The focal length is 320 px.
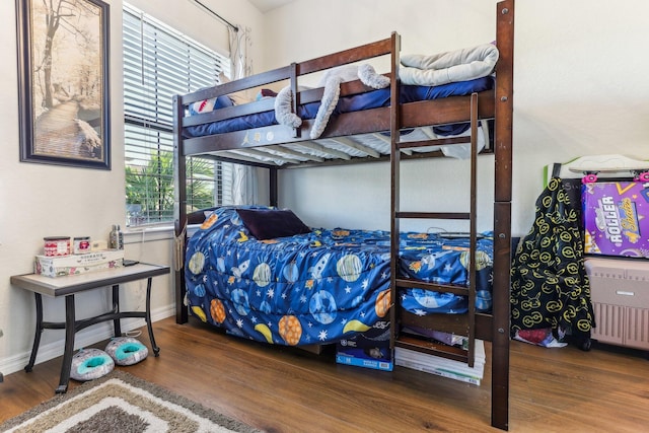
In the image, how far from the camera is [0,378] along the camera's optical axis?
1.53 meters

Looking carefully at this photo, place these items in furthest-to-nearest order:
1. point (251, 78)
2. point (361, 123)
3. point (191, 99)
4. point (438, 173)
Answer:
point (438, 173)
point (191, 99)
point (251, 78)
point (361, 123)

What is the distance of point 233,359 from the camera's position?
6.25 ft

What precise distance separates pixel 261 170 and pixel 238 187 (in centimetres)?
34

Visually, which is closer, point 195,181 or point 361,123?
point 361,123

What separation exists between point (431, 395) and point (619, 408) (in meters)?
0.80

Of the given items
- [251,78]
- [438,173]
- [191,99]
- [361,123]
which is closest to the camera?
[361,123]

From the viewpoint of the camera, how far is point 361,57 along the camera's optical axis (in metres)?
1.59

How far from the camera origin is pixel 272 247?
6.70 feet

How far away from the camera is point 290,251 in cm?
194

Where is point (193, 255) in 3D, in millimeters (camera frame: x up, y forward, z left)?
(-284, 2395, 969)

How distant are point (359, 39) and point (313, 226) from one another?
186 centimetres

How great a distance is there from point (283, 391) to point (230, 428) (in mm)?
327

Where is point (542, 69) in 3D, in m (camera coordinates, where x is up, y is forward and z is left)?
(1.09, 2.41, -1.61)

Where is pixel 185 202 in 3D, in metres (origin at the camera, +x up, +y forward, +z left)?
(0.11, 2.49, 1.07)

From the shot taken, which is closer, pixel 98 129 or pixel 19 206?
pixel 19 206

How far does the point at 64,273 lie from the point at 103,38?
4.95ft

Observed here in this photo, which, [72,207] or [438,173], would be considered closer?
[72,207]

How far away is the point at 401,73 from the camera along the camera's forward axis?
1.46 m

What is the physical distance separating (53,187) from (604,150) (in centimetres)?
357

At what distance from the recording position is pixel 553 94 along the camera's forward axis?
2379 millimetres

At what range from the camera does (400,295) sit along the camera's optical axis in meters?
1.56

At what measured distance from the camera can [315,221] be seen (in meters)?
3.37
